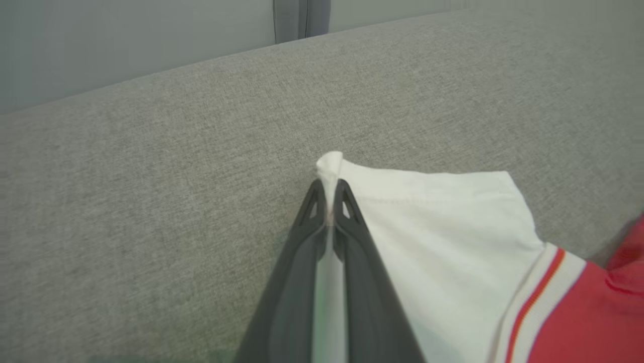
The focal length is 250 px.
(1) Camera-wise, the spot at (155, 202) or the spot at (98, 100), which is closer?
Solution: the spot at (155, 202)
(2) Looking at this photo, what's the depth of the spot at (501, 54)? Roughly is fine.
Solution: about 19 centimeters
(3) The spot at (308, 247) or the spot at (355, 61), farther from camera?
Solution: the spot at (355, 61)
